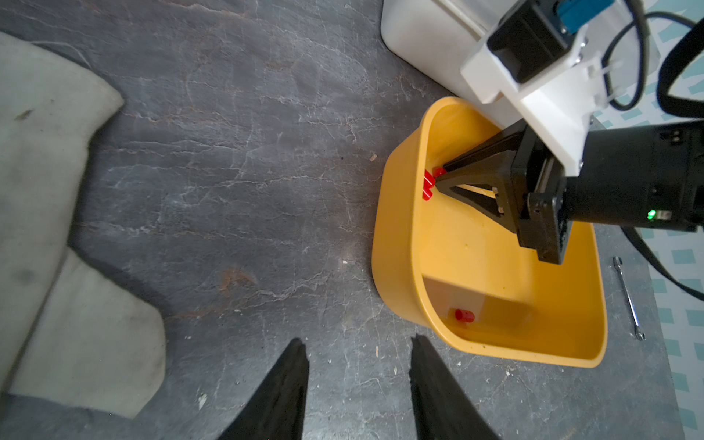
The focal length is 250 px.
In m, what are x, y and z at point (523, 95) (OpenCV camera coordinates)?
(0.090, -0.061, 0.126)

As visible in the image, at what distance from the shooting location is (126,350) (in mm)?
114

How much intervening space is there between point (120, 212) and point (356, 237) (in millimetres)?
141

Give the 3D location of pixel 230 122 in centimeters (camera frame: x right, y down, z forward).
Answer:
(-8.0, -6.1, 16.3)

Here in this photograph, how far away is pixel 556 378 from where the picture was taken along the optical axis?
28.6 centimetres

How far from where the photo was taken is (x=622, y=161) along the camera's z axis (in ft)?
0.448

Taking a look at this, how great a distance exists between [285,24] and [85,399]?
0.800 feet

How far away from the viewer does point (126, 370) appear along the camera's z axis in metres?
0.113

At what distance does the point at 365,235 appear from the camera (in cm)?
19.7

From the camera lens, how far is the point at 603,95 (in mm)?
121

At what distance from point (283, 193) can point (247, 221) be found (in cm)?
3.0

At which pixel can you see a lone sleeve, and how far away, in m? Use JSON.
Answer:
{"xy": [463, 314], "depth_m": 0.219}

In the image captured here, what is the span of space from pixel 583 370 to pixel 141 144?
1.654 feet

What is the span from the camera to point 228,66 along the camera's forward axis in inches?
6.65

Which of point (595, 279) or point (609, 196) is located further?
point (595, 279)

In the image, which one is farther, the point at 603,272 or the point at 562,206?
the point at 603,272

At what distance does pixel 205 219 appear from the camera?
0.146m

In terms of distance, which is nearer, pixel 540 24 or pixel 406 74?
pixel 540 24
